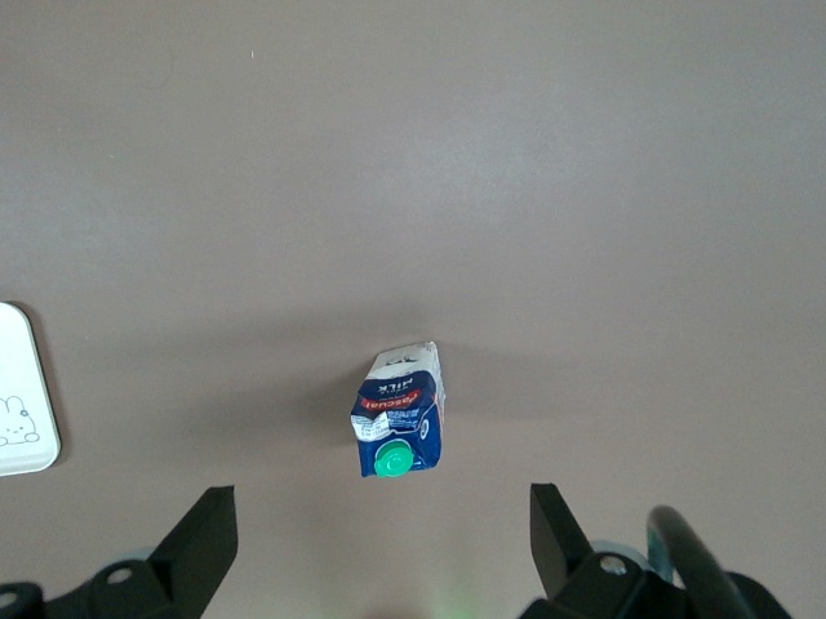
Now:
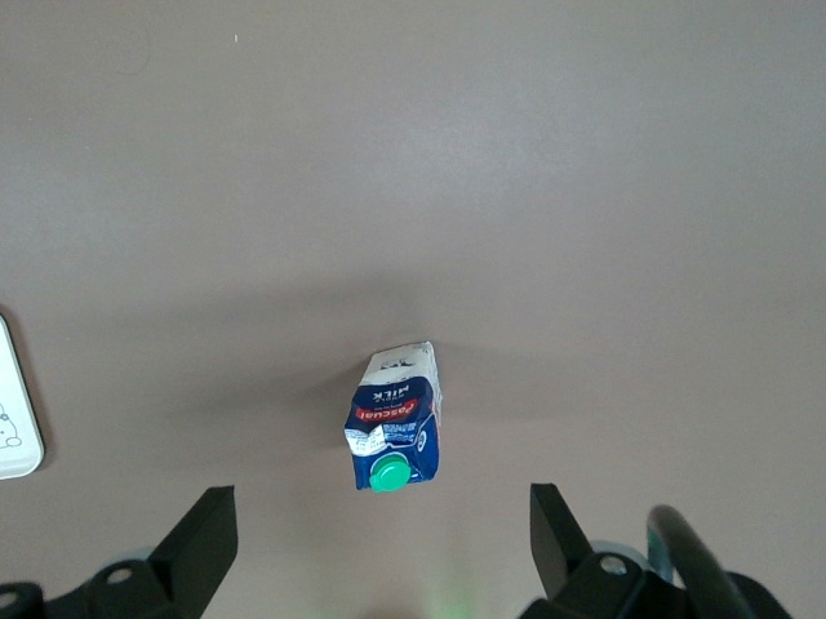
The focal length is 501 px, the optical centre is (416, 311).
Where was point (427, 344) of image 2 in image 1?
[431, 344]
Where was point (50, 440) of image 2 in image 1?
[67, 437]
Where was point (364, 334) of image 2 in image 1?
[370, 334]
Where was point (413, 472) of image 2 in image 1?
[416, 459]
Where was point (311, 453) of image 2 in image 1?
[318, 450]
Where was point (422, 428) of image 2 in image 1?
[425, 416]
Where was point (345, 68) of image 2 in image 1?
[354, 82]
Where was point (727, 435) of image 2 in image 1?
[724, 435]
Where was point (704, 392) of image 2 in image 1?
[700, 392]
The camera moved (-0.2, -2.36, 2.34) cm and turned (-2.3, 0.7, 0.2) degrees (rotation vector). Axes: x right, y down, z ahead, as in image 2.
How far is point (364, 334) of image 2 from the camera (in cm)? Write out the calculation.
Same point in image 1: (370, 334)
Lens distortion: small
Without the rotation = (370, 334) rotated by (2.3, -0.7, -0.2) degrees = (364, 314)
Shift in y = 314 - 334 = -20 px
Pixels from centre = 314 - 311 = 3 px
Depth = (focal length * move down - pixels from centre * move ahead) / shift = (501 * (-2.36) - 3 * 2.34) / (-20) = (-1182.36 - 7.02) / (-20) = -1189.38 / (-20) = 59.5 cm
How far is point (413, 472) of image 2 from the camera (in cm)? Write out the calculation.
Same point in image 1: (416, 459)
Lens distortion: small
Without the rotation = (416, 459) rotated by (2.3, -0.7, -0.2) degrees = (410, 437)
Shift in y = 437 - 472 = -35 px
Pixels from centre = 437 - 311 = 126 px
Depth = (focal length * move down - pixels from centre * move ahead) / shift = (501 * (-2.36) - 126 * 2.34) / (-35) = (-1182.36 - 294.84) / (-35) = -1477.2 / (-35) = 42.2 cm
